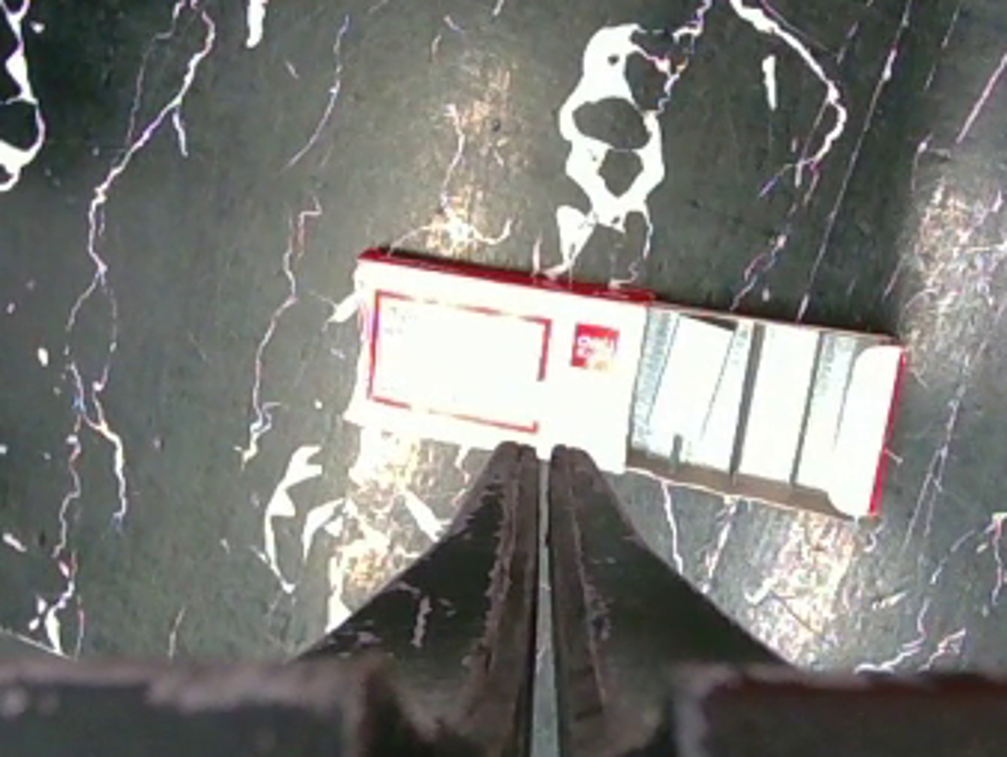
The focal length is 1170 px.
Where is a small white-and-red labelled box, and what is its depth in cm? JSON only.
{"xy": [764, 409], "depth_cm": 25.6}
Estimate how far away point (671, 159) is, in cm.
25.7
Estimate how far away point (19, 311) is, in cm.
30.4
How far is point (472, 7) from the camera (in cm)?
26.2
